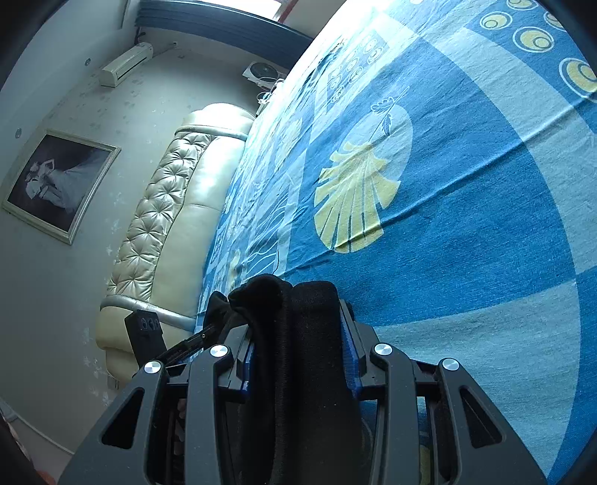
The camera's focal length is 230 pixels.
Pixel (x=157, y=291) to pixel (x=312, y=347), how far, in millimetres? 1169 millimetres
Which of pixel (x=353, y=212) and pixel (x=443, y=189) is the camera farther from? pixel (x=353, y=212)
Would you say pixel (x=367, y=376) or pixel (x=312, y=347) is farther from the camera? pixel (x=312, y=347)
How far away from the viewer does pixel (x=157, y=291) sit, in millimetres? 987 millimetres
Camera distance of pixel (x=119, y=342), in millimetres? 800 millimetres
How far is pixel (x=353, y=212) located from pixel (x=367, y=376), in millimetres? 101 millimetres
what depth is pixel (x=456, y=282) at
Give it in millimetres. 70 millimetres
